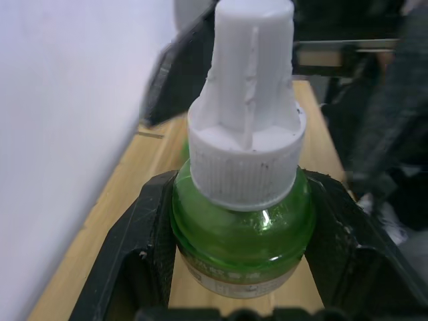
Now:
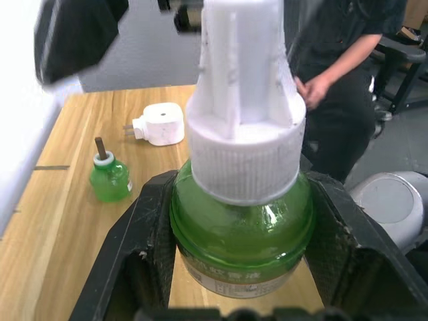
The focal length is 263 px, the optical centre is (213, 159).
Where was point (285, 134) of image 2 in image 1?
moved
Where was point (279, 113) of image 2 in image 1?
moved
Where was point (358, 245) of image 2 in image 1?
on the gripper
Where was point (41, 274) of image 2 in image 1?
hidden
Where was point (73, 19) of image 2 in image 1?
moved
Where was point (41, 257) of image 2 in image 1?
hidden
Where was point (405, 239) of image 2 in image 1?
out of view
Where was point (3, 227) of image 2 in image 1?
[107, 175]
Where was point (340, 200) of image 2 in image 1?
on the gripper
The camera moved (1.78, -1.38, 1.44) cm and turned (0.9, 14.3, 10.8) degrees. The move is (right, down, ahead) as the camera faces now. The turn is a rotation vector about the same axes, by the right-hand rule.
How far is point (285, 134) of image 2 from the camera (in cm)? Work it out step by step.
Match in image 1: it moved, so can't triangulate
Depth by eye ≈ 5.5 cm
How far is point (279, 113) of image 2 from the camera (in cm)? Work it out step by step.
Match in image 1: it moved, so can't triangulate
Depth by eye ≈ 5.6 cm
